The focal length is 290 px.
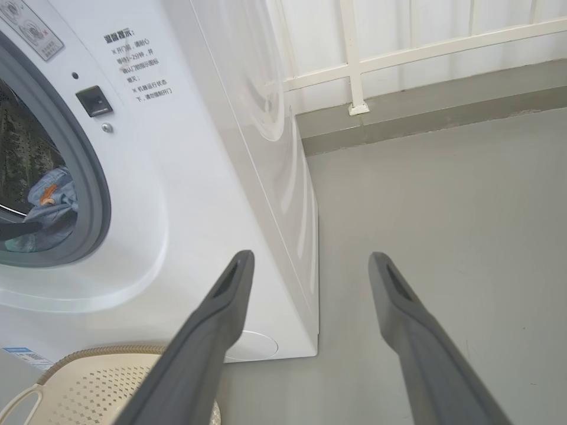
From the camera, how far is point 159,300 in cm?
38.3

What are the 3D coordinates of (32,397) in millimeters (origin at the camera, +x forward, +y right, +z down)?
(436, -378, 279)

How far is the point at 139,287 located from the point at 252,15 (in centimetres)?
38.0

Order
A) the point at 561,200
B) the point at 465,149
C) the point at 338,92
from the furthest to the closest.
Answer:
the point at 338,92 > the point at 465,149 > the point at 561,200

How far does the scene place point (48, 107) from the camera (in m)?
0.243

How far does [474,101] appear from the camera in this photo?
0.781 m

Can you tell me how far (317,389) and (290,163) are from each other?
0.352 meters

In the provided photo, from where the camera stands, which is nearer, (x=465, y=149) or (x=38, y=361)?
(x=38, y=361)

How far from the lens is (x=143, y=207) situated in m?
0.305

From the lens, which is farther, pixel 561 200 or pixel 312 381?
pixel 561 200

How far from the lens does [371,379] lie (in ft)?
1.347

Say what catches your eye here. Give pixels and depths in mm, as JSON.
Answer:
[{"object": "white railing", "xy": [352, 59], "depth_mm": 819}, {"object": "small dark latch socket", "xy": [94, 101], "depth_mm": 237}]

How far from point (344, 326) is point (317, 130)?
0.620m

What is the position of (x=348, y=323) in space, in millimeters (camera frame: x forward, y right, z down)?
(489, 111, 190)

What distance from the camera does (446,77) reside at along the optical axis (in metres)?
0.896

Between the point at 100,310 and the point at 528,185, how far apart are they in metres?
0.820

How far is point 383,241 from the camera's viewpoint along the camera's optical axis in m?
0.597

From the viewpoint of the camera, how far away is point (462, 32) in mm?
777
